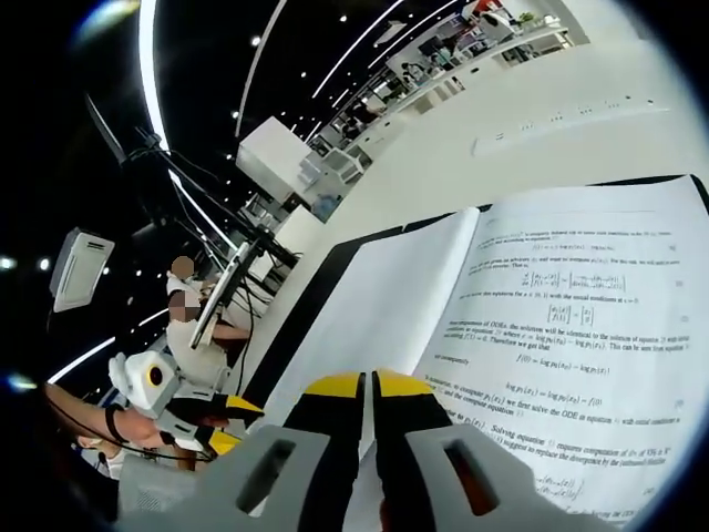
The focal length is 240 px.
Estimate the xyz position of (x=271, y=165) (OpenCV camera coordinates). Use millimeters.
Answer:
(-1716, -1967, 3826)

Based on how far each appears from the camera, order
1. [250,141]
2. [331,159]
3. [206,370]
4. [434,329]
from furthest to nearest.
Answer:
1. [250,141]
2. [331,159]
3. [206,370]
4. [434,329]

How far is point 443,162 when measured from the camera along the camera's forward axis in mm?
304

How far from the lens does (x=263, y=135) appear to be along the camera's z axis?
378.2 cm

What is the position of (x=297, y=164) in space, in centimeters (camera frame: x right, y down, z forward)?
(-126.9, -203.6, 403.4)

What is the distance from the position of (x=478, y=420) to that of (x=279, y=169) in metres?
4.591

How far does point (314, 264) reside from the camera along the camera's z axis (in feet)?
1.467

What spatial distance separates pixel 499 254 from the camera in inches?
4.73

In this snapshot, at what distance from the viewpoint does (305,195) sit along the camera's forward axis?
160.37 inches

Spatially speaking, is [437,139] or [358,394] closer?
[358,394]

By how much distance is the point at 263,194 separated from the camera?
4464 mm

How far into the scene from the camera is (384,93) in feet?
13.500

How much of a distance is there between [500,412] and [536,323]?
1.66 inches

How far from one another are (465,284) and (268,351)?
1.061 ft

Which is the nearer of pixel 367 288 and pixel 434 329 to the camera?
pixel 434 329

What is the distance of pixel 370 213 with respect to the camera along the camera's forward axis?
0.386 metres

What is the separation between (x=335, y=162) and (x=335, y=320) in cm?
325.0

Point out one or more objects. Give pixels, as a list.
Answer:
- printed page (564, 323)
